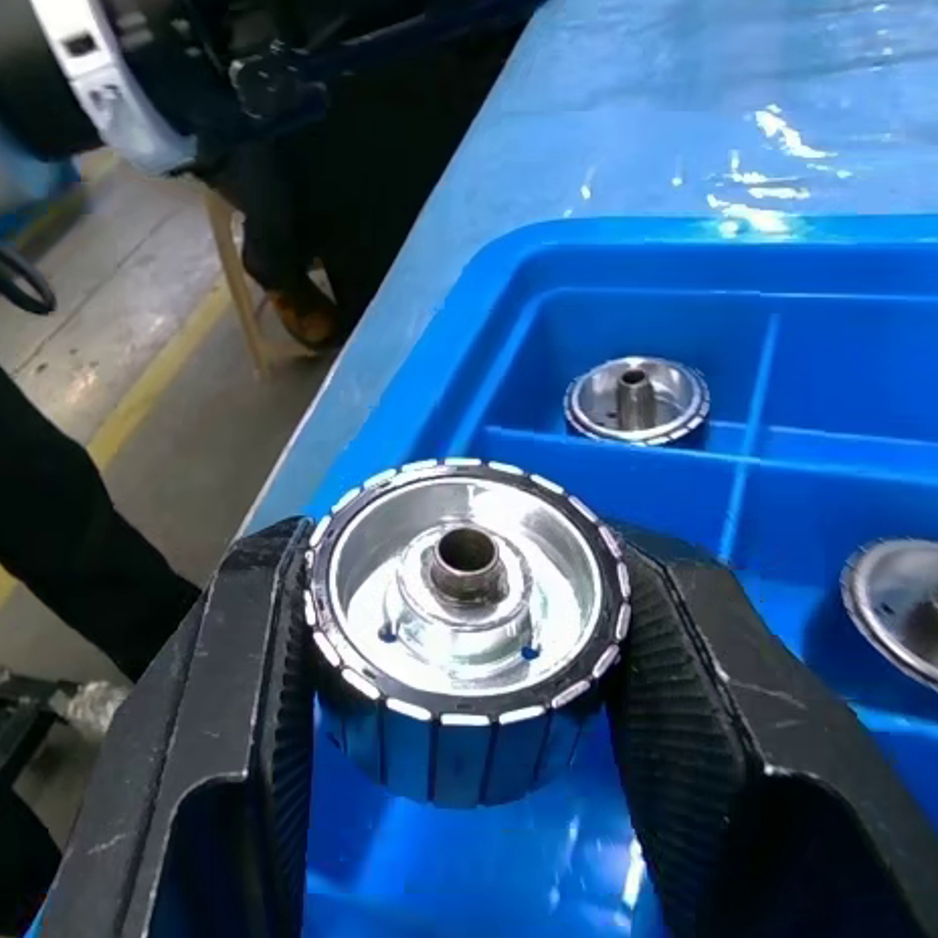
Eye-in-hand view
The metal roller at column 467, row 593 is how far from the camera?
7.9 cm.
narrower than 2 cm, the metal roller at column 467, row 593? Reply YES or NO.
NO.
